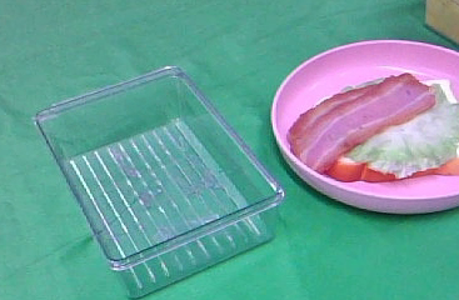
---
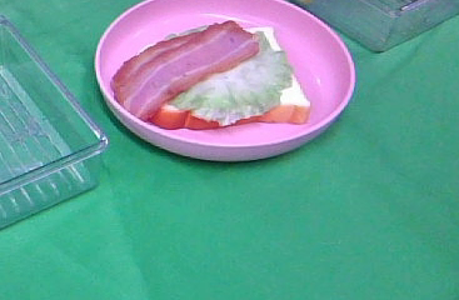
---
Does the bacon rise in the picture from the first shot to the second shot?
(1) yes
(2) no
1
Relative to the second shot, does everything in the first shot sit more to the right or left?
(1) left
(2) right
2
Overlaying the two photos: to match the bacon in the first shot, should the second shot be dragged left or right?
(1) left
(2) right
2
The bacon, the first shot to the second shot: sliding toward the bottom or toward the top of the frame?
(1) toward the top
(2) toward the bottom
1
